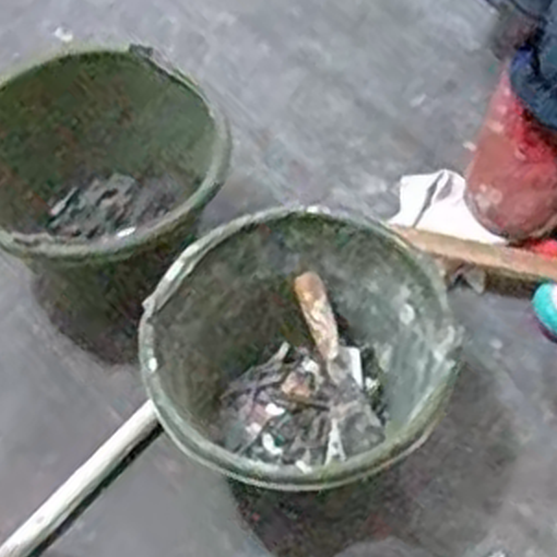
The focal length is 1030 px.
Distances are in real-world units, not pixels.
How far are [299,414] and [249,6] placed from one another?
0.63 meters

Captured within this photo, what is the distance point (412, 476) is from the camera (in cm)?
93.6

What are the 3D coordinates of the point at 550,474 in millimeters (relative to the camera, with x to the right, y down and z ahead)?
(251, 181, 939)

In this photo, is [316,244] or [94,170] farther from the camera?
[94,170]

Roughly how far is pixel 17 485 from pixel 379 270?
0.39m

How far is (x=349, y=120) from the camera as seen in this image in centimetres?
123.8

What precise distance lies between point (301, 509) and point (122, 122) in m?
0.46

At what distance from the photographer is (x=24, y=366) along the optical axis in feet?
3.47

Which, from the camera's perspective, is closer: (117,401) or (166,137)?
(117,401)

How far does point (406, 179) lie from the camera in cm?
113.4

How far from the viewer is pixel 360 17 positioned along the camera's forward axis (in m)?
1.34

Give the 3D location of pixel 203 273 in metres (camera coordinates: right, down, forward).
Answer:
(-0.065, -0.004, 0.898)

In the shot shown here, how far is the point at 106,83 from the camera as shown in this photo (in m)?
1.09

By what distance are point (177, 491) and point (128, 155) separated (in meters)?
0.38

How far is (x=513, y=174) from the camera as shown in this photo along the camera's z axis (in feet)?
3.52

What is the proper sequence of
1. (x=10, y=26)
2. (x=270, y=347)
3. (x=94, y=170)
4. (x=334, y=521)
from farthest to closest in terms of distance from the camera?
(x=10, y=26) > (x=94, y=170) > (x=270, y=347) > (x=334, y=521)

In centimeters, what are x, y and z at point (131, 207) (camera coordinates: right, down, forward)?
(-15.4, -7.4, 109.3)

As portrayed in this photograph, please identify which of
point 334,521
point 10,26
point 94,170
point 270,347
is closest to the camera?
point 334,521

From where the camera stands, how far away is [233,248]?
0.90 metres

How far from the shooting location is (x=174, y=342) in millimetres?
887

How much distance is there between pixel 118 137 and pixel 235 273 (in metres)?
0.28

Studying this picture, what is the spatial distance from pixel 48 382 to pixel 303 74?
1.693 feet

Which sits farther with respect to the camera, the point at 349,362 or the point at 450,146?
the point at 450,146
